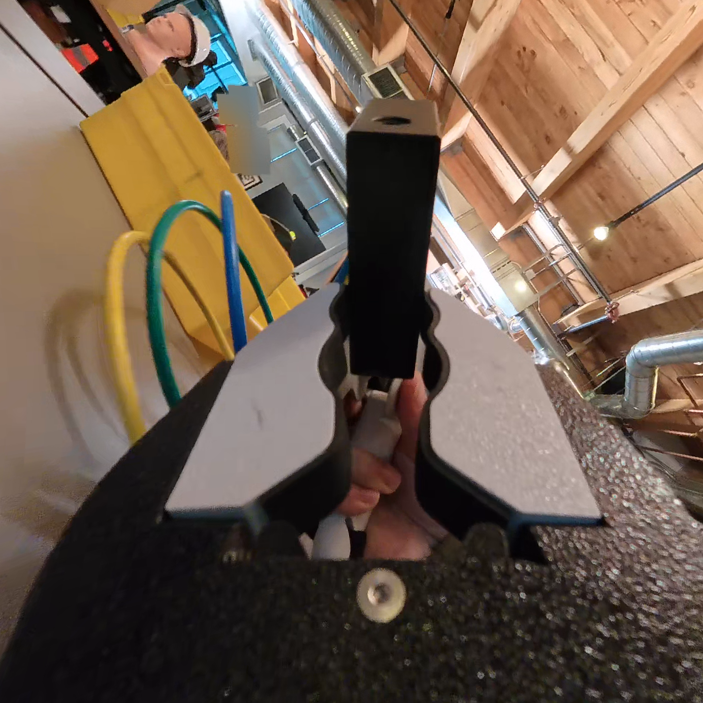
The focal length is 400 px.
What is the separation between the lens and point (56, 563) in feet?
0.203

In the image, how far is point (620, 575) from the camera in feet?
0.176

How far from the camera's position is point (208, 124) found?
365.5 centimetres

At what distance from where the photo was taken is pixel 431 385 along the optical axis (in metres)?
0.104

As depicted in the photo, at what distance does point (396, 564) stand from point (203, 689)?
2.4 centimetres

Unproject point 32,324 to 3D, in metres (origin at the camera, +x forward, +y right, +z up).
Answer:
(0.162, -0.119, 0.011)

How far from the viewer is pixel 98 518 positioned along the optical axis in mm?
67

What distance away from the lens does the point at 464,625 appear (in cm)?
4.8

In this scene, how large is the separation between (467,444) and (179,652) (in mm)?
50

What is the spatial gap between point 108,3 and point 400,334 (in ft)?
1.435

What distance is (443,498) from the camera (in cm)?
7.2

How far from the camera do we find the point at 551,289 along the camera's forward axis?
4.269m

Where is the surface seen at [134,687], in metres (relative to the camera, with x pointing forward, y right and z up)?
(0.047, -0.022, -0.035)

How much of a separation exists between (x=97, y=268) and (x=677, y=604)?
289 mm

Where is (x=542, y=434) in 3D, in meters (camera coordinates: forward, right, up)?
(0.073, 0.037, -0.015)

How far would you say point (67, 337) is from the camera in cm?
17.8
